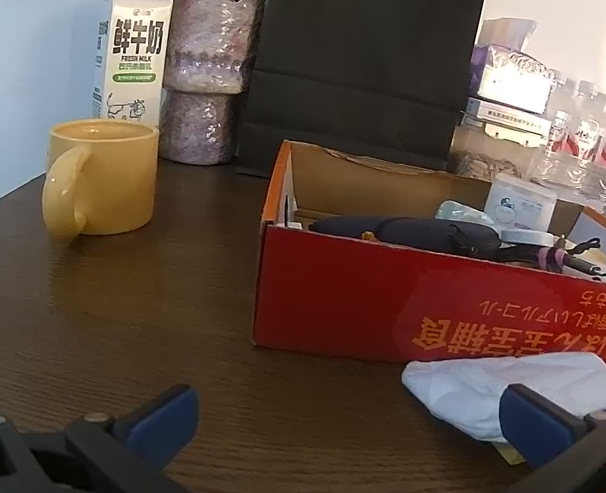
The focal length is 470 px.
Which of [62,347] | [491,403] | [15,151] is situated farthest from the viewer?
[15,151]

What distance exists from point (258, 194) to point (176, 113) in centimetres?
16.9

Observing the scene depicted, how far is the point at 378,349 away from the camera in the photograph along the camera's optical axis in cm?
25.6

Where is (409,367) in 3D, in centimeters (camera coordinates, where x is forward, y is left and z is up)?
(25.2, -5.8, -6.7)

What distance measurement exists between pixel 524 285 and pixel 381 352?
8.8 centimetres

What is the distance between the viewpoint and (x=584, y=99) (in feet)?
2.001

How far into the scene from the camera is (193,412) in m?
0.126

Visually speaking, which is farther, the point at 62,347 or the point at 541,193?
the point at 541,193

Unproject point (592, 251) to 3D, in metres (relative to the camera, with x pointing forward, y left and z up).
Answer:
(0.351, -0.246, -0.002)

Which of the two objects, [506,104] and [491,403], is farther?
[506,104]

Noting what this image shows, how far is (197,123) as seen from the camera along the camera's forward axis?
0.577 meters

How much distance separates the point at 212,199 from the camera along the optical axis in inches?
18.94

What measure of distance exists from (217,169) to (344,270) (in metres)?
0.397

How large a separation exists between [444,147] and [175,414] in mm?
525

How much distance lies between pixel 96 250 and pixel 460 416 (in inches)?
10.83

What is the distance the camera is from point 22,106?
670 millimetres

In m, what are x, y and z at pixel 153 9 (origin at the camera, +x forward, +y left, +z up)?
(0.478, 0.176, 0.271)

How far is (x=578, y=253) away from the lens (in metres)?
0.308

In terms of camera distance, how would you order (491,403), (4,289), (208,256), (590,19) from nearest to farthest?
1. (491,403)
2. (4,289)
3. (208,256)
4. (590,19)

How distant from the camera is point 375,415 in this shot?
0.219 metres

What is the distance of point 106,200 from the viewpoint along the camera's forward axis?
34.7 centimetres

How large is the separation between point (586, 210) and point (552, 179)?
8.28 inches

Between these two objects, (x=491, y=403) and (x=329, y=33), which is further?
(x=329, y=33)
